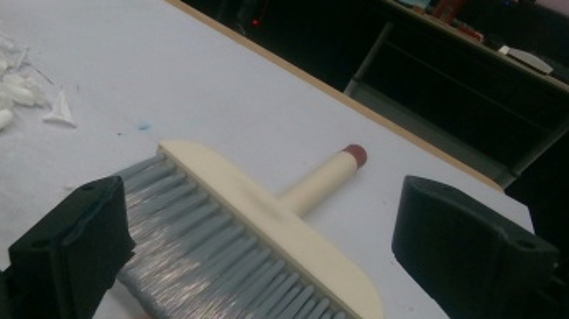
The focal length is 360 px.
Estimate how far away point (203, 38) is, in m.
0.451
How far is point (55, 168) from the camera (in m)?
0.204
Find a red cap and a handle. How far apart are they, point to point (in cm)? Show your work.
Red cap: at (352, 148), depth ≈ 31.0 cm
Handle: at (321, 181), depth ≈ 27.1 cm
Difference across the image ≈ 4.7 cm
Depth difference = 31.0 − 27.1 = 3.9 cm
Distance = √(difference across the image² + depth difference²) = √(4.7² + 3.9²) = 6.1 cm
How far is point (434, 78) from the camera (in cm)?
145.4
